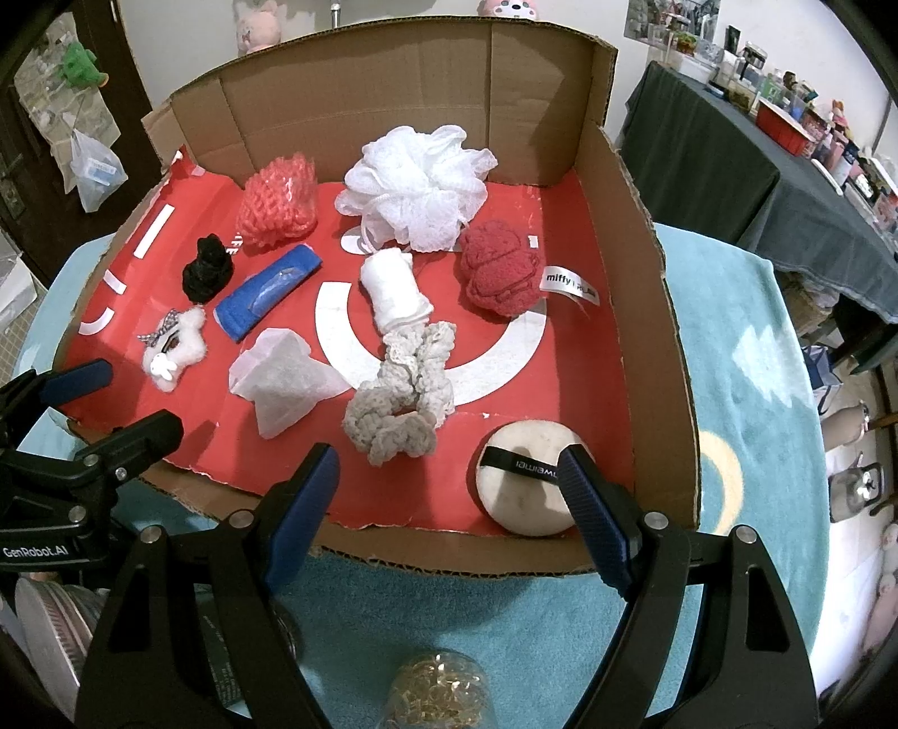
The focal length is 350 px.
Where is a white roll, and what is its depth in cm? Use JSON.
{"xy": [396, 292], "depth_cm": 17.8}
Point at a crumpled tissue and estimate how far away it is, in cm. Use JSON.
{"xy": [281, 376], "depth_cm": 15.9}
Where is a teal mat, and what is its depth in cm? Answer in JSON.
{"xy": [730, 393], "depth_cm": 16.6}
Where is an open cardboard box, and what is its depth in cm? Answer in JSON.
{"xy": [646, 314], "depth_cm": 12.4}
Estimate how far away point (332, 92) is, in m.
0.190
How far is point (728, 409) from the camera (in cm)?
16.1
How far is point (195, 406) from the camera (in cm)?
16.8
